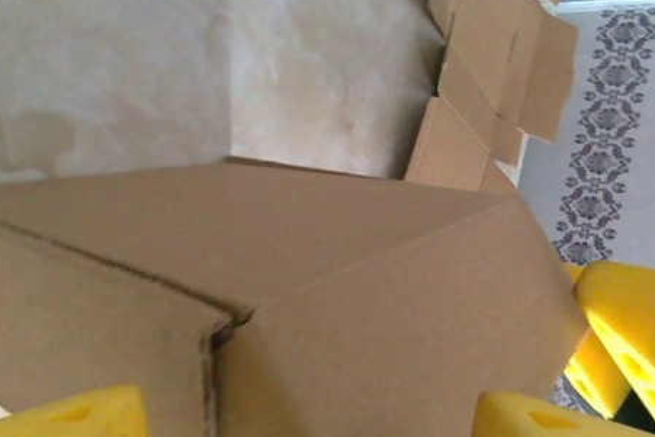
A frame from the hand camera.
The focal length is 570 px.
What do the fingertips have to move, sideways, up/down and forward/back, to reach the cardboard box near (x=346, y=311) (m)? Round it.
Answer:
Right: 0.01m, up: 0.00m and forward: 0.02m
